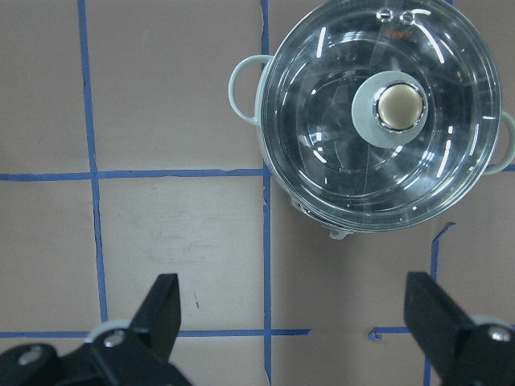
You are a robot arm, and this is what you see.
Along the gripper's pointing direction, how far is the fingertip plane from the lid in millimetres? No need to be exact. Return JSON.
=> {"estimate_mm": 178}
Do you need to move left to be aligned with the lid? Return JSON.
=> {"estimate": false}
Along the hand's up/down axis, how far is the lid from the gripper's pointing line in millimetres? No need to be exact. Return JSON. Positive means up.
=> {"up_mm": 78}
